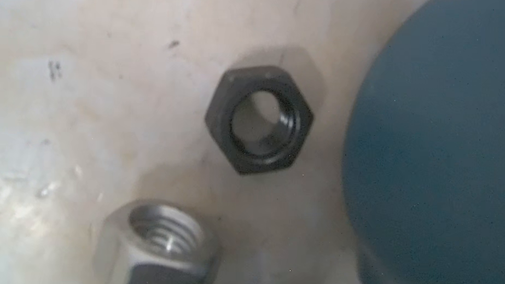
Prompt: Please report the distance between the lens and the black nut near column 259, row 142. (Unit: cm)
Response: roughly 8.8 cm

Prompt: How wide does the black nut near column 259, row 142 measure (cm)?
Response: roughly 2.1 cm

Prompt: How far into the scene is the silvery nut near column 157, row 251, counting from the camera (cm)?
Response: roughly 7.5 cm

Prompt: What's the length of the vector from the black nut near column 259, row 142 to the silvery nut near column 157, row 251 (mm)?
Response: roughly 32 mm

